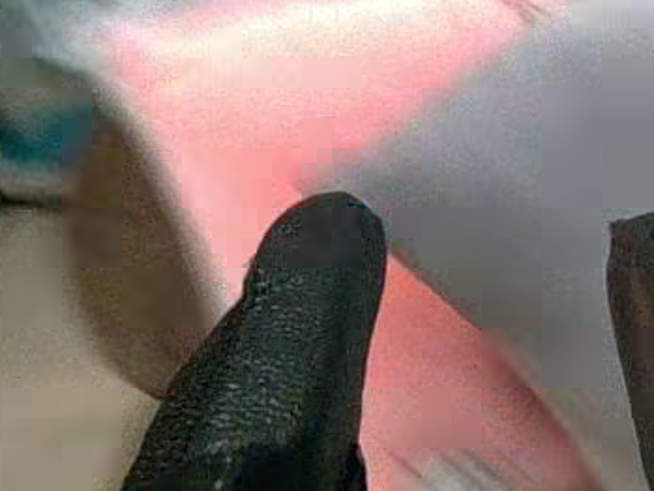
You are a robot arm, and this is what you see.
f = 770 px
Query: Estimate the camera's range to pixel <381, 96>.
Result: 0.434 meters
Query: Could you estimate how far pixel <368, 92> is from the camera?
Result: 0.434 meters
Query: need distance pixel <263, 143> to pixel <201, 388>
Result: 0.380 meters
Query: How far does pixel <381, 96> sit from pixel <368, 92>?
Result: 0.008 meters
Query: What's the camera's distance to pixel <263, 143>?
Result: 0.439 meters
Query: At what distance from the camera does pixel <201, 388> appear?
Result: 0.067 meters
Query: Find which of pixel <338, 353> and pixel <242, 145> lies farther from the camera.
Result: Pixel <242, 145>
